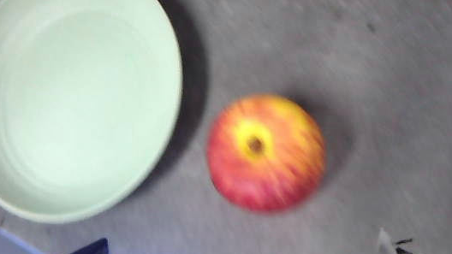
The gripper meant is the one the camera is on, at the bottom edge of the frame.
Prompt: Left or right of the gripper: the red apple?
Response: right

Prompt: Sideways move to line up with the pale green plate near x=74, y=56, please.
Response: left: 14.5 cm

Prompt: Checking: how far is the red apple from my camera right now?
Response: ~21.8 cm

Prompt: how far ahead of the gripper tips is the pale green plate along its axis
Response: ~22.6 cm

